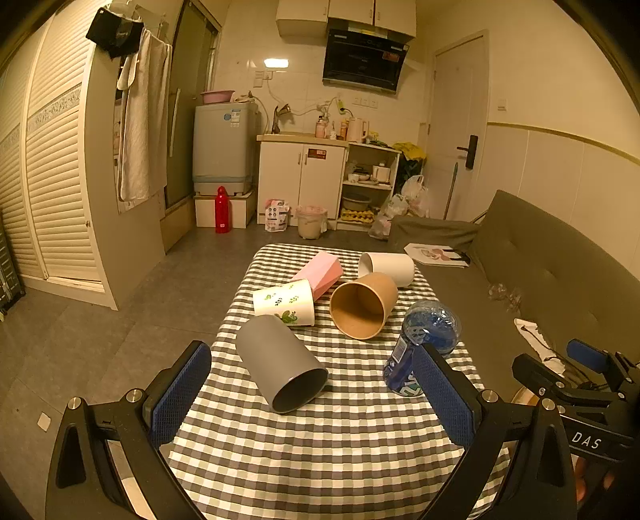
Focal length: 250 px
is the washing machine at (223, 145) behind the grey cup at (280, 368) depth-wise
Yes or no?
yes
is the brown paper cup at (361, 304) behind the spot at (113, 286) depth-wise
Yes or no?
no
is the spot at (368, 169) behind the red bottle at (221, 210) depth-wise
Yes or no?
yes
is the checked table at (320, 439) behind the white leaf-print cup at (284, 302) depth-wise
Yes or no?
no
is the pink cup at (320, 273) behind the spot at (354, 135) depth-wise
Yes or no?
no
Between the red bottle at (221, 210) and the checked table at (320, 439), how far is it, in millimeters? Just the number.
1917
